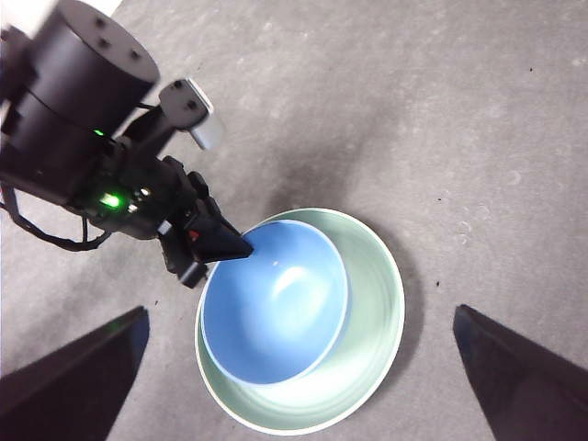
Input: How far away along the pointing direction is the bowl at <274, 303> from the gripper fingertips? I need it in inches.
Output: About 9.1 inches.
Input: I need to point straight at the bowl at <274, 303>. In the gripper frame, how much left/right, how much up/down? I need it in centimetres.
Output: Shift 2.6 centimetres to the left and 14.3 centimetres down.
